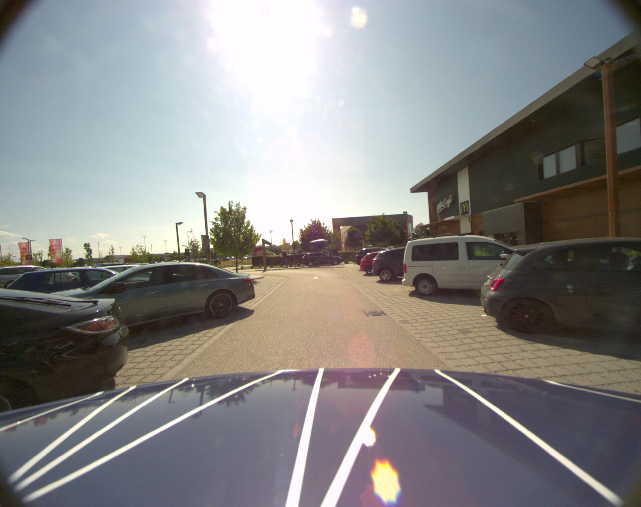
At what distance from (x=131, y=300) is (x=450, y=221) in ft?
88.0

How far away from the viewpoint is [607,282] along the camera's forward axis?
341 centimetres

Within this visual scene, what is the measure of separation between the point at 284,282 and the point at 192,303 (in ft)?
27.9

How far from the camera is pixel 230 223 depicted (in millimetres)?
14844

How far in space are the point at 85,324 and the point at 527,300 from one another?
19.7ft

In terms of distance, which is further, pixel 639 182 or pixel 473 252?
pixel 639 182

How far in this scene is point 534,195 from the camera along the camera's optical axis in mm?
15078

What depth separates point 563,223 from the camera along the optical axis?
13397 millimetres

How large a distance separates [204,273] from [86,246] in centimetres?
6054

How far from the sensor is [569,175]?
1293 cm

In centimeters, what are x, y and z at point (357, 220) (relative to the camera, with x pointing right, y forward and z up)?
(1114, 7092, 1102)

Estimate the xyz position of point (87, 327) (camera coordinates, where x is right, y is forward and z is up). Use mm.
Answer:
(-2602, 2498, -795)

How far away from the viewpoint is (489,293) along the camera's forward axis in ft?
13.8

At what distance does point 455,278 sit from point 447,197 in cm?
2233

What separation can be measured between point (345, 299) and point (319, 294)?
1.62 m

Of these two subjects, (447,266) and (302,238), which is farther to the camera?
(302,238)

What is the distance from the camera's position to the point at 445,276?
659 centimetres

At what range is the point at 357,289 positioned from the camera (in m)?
10.2

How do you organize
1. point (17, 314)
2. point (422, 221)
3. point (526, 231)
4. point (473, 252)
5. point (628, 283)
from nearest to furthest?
1. point (17, 314)
2. point (628, 283)
3. point (473, 252)
4. point (526, 231)
5. point (422, 221)

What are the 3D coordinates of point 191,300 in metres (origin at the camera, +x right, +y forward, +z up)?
(-3.04, 5.24, -1.03)

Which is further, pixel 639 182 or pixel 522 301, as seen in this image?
pixel 639 182

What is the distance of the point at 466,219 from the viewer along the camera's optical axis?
2209 centimetres

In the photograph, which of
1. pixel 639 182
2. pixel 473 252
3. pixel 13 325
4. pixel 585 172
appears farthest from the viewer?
pixel 585 172
